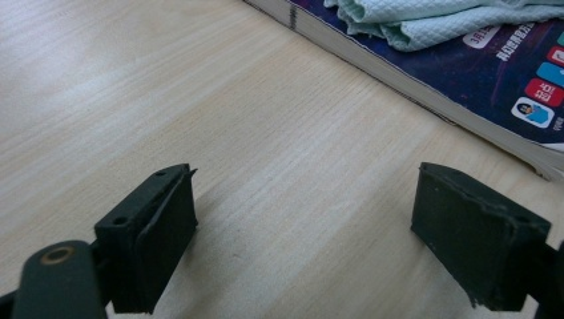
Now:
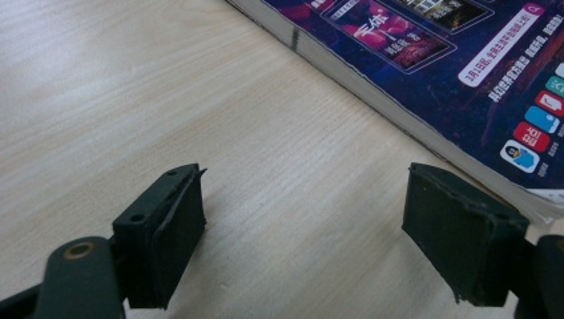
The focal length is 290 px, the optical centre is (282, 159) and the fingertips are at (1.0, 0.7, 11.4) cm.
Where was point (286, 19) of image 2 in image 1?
out of view
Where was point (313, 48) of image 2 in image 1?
[311, 24]
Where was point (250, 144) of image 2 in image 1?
[255, 122]
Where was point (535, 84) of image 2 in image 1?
[546, 40]
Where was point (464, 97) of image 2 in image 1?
[471, 59]
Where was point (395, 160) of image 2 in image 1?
[402, 127]
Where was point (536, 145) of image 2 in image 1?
[550, 100]
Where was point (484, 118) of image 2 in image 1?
[493, 78]
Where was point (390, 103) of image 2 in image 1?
[393, 71]
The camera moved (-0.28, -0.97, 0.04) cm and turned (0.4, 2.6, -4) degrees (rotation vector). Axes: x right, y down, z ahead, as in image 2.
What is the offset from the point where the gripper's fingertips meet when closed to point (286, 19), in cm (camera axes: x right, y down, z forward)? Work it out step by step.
Same point in image 1: out of view, so can't triangulate
Depth by eye ≈ 14.5 cm
Right of the camera = (x − centre x) × depth ÷ focal length = (286 − 282) × 14.5 ÷ 290 = 0.2 cm
Down from the camera = (y − centre y) × depth ÷ focal length = (19 − 159) × 14.5 ÷ 290 = -7.0 cm
Offset = (right, down, depth) − fingertips = (0.2, -7.0, 14.5) − (1.0, 0.7, 11.4) = (-0.8, -7.7, 3.1) cm
Would the fingertips close on that exact spot? no
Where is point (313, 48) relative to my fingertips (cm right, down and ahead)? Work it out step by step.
Same point in image 1: (311, 24)
Lens distortion: small
Without the rotation = (311, 24) rotated by (-0.4, -2.6, 4) degrees = (307, 29)
Parallax in y = 29 − 48 = -19 px
Pixels from centre = 29 − 159 = -130 px
Depth = (focal length × move down − pixels from centre × move ahead) ÷ parallax = (290 × (-0.97) − (-130) × 0.04) ÷ (-19) = (-281.3 − (-5.2)) ÷ (-19) = -276.1 ÷ (-19) = 14.5 cm
Right of the camera = (x − centre x) × depth ÷ focal length = (313 − 282) × 14.5 ÷ 290 = 1.6 cm
Down from the camera = (y − centre y) × depth ÷ focal length = (48 − 159) × 14.5 ÷ 290 = -5.5 cm
Offset = (right, down, depth) − fingertips = (1.6, -5.5, 14.5) − (1.0, 0.7, 11.4) = (0.6, -6.2, 3.1) cm
Would the fingertips close on that exact spot? no
